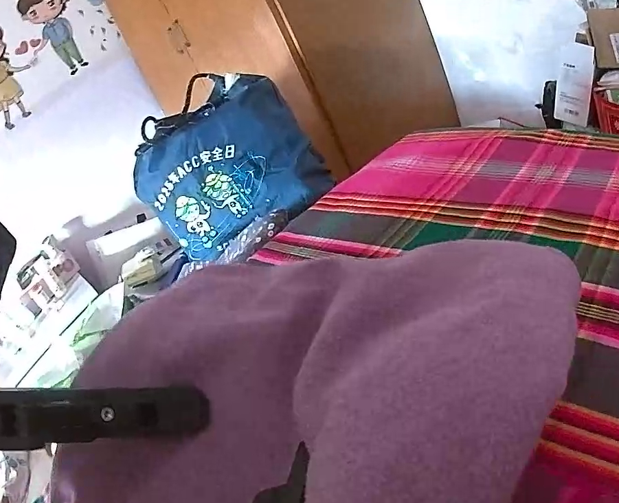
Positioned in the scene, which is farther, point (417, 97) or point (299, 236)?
point (417, 97)

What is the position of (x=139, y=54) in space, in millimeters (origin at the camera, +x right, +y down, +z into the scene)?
(-644, -758, 1372)

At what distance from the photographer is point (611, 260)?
0.18 m

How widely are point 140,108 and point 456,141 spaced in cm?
146.0

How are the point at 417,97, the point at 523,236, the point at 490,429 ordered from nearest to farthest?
the point at 490,429
the point at 523,236
the point at 417,97

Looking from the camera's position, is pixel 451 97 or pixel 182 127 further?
pixel 451 97

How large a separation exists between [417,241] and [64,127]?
152.8 centimetres

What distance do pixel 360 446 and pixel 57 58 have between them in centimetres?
173.0

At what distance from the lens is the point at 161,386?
138 mm

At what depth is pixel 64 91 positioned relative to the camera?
4.287 feet

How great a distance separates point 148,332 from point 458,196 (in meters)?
0.23

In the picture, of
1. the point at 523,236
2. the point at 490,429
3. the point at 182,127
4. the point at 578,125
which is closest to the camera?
the point at 490,429

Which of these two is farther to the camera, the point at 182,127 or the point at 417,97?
the point at 417,97

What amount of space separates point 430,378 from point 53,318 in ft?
3.93

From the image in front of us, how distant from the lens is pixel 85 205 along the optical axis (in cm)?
142.9

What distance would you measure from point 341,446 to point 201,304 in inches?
4.55

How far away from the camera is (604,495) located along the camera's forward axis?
9.9 centimetres

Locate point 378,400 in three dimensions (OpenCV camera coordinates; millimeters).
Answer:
(13, 28, 75)

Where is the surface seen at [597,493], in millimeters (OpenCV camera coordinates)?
(97, 78, 100)

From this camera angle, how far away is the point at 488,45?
3.642 feet

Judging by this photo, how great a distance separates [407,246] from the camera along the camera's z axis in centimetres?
27.1

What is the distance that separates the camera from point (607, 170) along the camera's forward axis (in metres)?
0.25

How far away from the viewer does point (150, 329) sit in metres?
0.17
